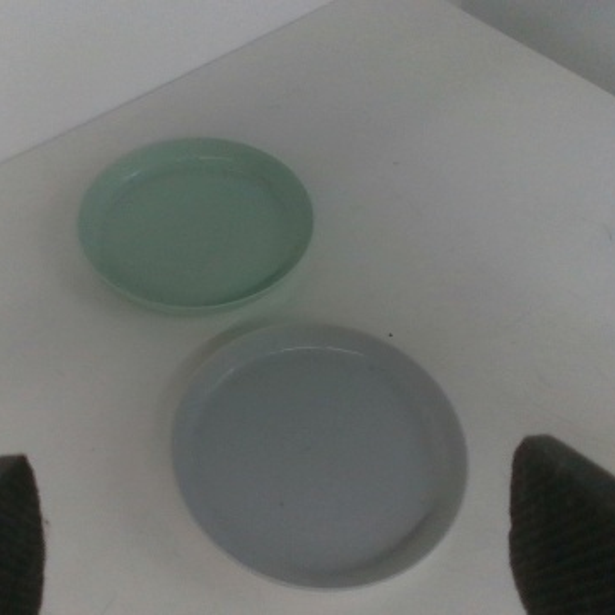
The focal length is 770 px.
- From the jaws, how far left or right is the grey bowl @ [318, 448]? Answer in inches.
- right by 1.5in
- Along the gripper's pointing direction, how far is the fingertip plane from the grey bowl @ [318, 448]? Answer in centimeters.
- ~35.1cm
